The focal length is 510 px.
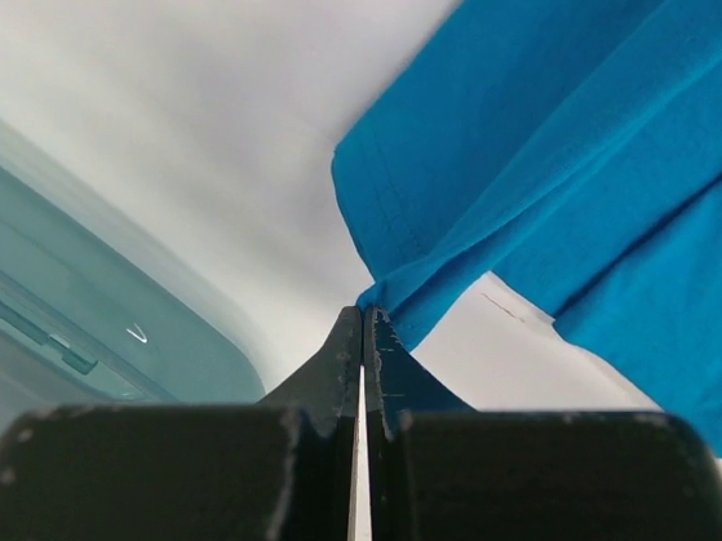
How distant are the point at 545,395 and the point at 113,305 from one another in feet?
0.80

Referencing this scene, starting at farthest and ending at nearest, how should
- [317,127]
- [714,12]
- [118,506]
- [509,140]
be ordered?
[317,127]
[509,140]
[714,12]
[118,506]

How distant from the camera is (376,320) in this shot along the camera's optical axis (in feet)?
0.43

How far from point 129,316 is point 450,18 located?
0.775 ft

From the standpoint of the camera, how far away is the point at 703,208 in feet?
0.61

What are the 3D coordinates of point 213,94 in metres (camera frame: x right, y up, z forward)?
(-0.063, 0.075, 0.214)

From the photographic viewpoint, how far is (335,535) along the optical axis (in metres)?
0.06

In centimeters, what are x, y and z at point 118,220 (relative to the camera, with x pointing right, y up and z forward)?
(-12.7, 2.6, 26.4)

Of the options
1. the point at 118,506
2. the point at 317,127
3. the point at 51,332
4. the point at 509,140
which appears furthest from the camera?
the point at 51,332

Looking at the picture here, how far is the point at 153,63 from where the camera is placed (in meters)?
0.21

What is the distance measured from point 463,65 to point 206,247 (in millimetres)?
154

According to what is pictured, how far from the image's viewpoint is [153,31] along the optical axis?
206 mm

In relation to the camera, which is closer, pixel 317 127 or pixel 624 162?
pixel 624 162

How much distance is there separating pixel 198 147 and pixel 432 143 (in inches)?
4.28

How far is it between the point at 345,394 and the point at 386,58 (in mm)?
145

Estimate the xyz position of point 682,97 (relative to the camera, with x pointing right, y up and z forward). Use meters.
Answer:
(0.112, 0.060, 0.171)

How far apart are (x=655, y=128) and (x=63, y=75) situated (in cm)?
24.9

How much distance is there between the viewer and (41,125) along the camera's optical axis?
0.802ft

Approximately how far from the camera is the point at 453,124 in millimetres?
187

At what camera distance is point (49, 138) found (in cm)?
24.7

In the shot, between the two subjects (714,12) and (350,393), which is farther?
(714,12)

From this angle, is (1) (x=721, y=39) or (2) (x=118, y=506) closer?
(2) (x=118, y=506)

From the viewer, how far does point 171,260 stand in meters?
0.27
